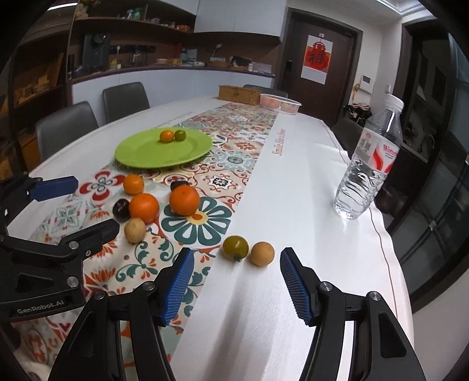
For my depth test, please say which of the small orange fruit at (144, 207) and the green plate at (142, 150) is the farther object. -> The green plate is farther.
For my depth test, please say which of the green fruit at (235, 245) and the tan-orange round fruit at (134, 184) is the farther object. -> The tan-orange round fruit is farther.
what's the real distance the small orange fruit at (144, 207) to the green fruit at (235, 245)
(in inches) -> Around 4.5 inches.
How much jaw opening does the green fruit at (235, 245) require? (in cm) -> 2.8 centimetres or so.
